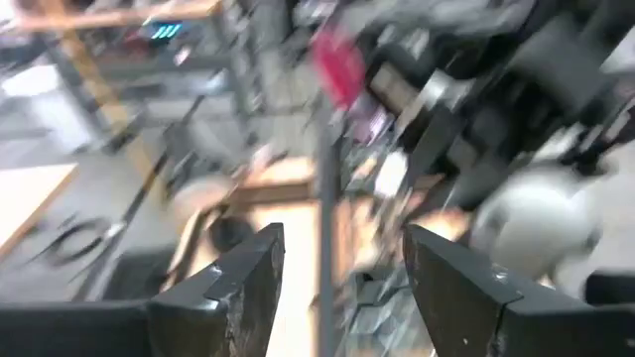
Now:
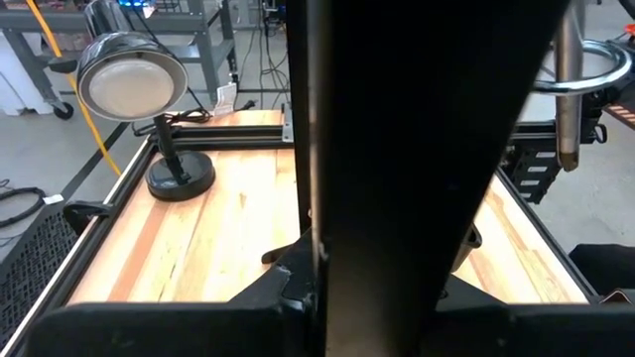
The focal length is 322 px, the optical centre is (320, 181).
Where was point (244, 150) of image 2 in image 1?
[280, 206]
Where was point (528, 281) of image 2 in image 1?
hidden
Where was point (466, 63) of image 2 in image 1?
moved
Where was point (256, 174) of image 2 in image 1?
[291, 230]
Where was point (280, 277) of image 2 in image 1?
on the gripper
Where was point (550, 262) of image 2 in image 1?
hidden
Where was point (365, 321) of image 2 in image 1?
moved
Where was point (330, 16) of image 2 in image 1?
moved
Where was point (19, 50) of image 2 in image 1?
[76, 99]
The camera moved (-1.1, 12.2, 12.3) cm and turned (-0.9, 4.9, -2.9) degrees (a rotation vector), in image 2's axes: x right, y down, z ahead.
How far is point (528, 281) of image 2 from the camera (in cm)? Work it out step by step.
Match in image 1: hidden, so can't triangulate
Estimated depth ≈ 46.1 cm
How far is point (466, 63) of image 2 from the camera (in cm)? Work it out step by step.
Match in image 1: it moved, so can't triangulate
Estimated depth ≈ 3.6 cm
